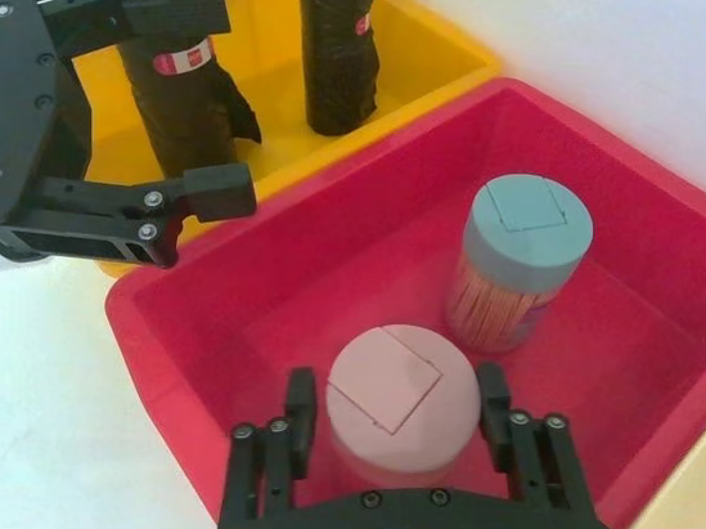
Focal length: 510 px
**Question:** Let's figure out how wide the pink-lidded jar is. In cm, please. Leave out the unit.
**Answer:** 4.3

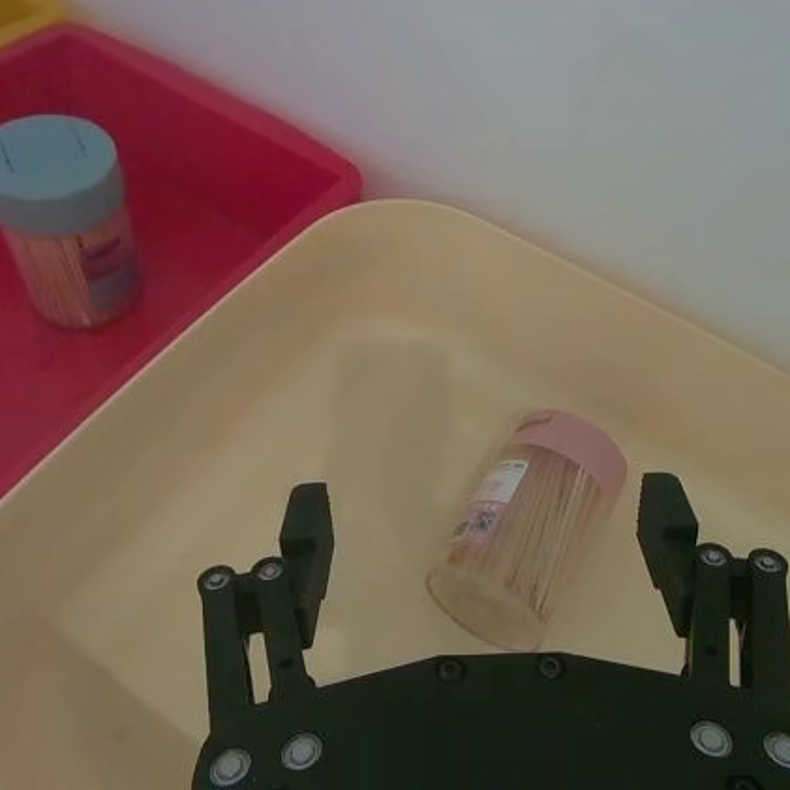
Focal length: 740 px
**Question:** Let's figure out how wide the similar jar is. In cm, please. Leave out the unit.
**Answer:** 4.6

